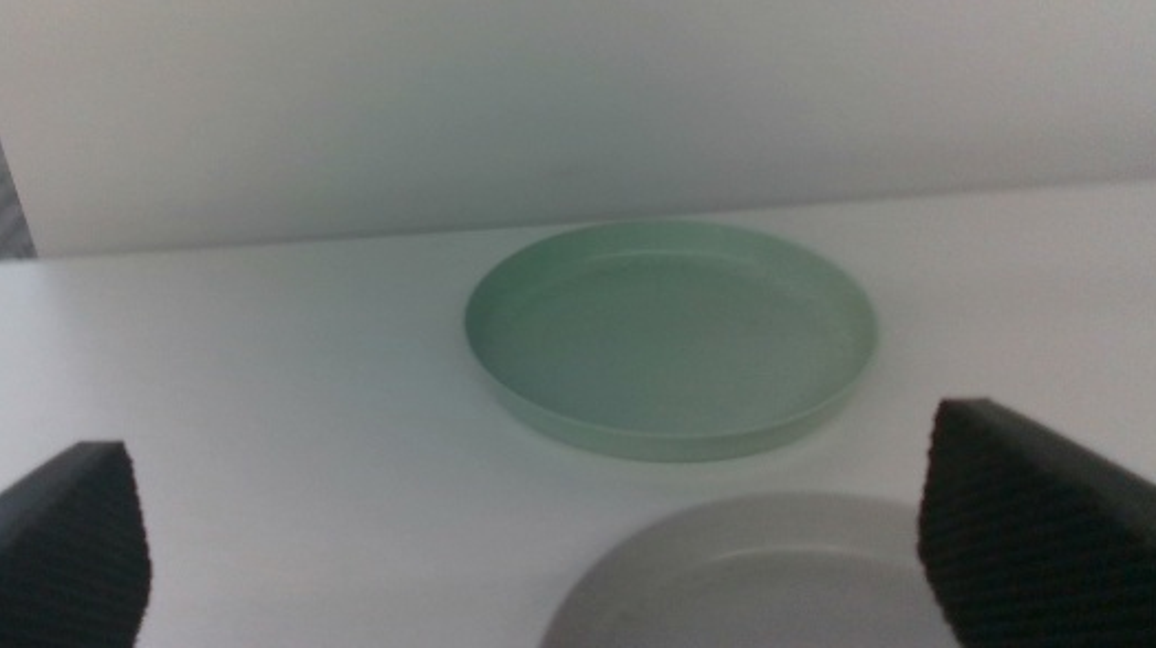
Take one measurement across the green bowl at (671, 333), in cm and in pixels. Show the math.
Actual size ≈ 18.9 cm
Edge pixels: (468, 341), (876, 341)
Size in the image = 876 - 468 = 408 px
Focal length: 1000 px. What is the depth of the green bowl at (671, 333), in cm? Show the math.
Depth = focal length * actual size / size in the image = 1000 * 18.9 / 408 = 46.3 cm
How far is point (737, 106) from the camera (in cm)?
61.2
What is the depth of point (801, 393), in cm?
44.0
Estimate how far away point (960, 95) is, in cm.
61.5
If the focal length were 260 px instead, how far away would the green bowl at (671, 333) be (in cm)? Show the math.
Depth = focal length * actual size / size in the image = 260 * 18.9 / 408 = 12.0 cm
